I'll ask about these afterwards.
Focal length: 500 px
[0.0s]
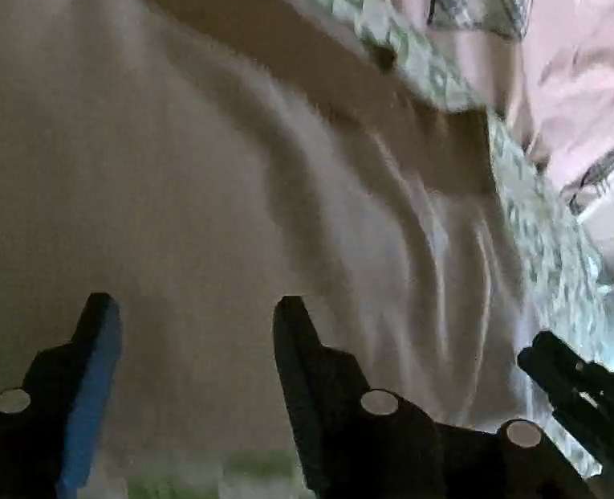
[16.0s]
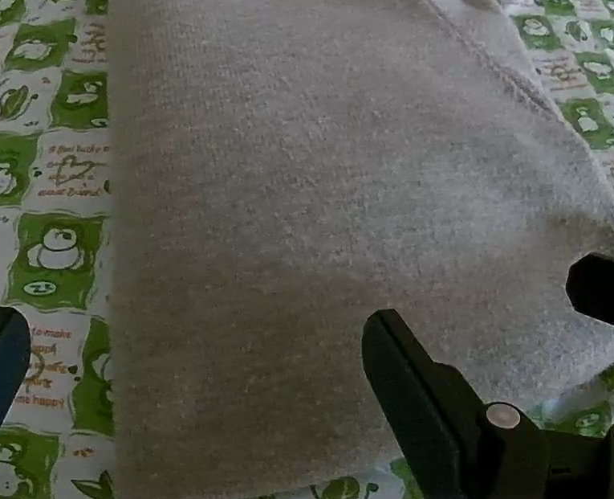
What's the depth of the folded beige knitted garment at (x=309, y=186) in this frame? About 16.1 cm
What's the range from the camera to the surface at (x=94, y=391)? About 16.8 cm
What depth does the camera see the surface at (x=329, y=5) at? About 21.6 cm
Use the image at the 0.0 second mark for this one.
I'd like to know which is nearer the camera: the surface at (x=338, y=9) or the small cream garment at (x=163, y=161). The small cream garment at (x=163, y=161)
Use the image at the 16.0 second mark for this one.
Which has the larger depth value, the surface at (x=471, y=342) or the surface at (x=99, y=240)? The surface at (x=99, y=240)
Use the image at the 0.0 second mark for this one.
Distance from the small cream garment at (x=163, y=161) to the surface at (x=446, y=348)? About 21.2 cm
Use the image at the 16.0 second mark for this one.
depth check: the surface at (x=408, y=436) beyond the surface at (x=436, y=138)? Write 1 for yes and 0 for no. 0
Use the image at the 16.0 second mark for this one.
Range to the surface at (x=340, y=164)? About 16.7 cm
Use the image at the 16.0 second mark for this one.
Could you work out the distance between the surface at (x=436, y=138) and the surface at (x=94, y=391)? About 16.1 cm
